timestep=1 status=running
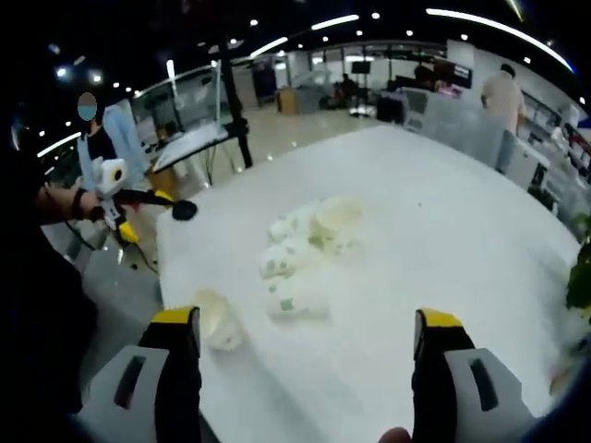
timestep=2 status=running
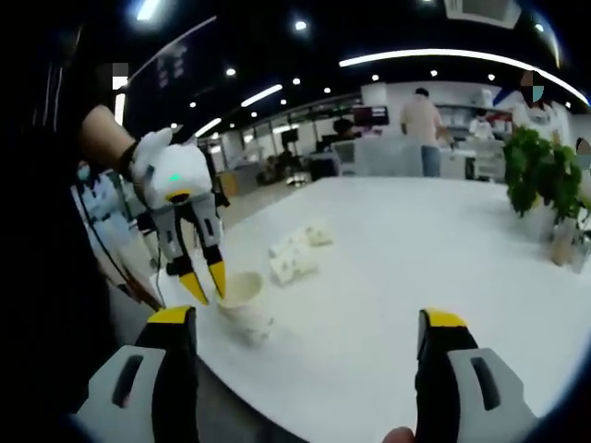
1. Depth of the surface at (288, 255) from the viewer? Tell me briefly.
Roughly 37.5 centimeters.
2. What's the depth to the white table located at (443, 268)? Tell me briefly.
Close to 31.6 centimeters.
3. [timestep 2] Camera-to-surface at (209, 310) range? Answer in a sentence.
It's 33.2 centimeters away.
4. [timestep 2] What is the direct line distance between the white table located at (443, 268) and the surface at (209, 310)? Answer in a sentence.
That's roughly 47.9 centimeters.
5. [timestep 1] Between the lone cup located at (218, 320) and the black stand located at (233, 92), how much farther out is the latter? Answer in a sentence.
That's about 37.1 centimeters.
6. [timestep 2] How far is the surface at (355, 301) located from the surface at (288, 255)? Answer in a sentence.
I'd say 15.4 centimeters.
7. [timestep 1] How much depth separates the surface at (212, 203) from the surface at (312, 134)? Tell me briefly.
by 281.1 centimeters
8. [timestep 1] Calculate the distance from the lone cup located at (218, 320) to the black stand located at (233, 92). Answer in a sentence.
That's roughly 70.8 centimeters.
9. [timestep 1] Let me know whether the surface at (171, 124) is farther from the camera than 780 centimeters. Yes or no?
no
